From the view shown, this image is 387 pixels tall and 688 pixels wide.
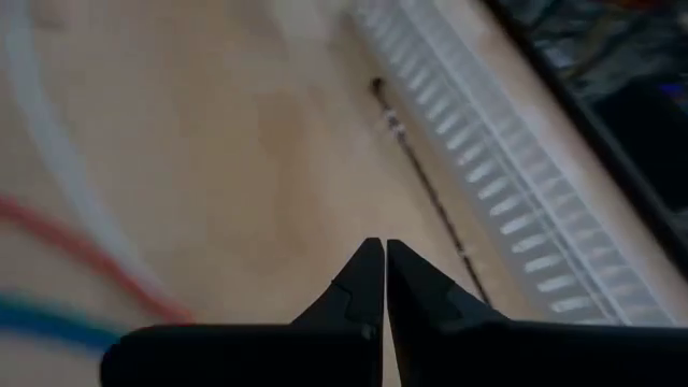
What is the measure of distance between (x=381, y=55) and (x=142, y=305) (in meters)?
0.250

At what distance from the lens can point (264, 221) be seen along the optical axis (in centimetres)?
18.0

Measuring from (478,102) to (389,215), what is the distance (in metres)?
0.133

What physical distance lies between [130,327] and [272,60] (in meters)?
0.180

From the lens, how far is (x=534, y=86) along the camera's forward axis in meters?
0.430

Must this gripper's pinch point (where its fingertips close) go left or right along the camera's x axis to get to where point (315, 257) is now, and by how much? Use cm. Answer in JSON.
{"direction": "left", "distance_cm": 2.8}

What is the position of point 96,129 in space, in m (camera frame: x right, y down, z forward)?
(-0.119, -0.030, 0.162)

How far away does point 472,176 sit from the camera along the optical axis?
0.253 m

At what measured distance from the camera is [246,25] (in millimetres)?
244

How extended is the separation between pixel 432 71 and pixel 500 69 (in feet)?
0.680

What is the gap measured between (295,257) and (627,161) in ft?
1.394

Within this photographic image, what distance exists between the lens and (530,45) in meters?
0.453

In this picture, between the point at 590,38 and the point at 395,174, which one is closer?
the point at 395,174

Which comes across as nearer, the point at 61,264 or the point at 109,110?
the point at 61,264

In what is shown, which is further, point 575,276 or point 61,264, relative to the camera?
point 575,276

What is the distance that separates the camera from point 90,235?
14.1 centimetres

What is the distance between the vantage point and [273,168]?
0.198m

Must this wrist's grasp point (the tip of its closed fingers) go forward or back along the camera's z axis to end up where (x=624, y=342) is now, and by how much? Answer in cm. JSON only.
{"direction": "back", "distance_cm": 7.5}

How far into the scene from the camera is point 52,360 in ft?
0.387

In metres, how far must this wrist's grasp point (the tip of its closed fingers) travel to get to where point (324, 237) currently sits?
0.087

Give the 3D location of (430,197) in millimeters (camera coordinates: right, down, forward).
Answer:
(58, 3, 245)

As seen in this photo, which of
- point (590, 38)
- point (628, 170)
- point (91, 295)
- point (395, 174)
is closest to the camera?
point (91, 295)

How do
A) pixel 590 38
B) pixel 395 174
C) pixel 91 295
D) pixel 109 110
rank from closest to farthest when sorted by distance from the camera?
1. pixel 91 295
2. pixel 109 110
3. pixel 395 174
4. pixel 590 38

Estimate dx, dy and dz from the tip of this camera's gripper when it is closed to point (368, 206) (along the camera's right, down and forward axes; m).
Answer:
(0.002, -0.010, 0.108)

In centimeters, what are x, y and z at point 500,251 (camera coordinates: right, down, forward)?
(11.2, 4.2, 25.4)

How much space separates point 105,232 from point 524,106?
40.5 centimetres

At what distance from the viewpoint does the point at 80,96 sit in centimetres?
16.7
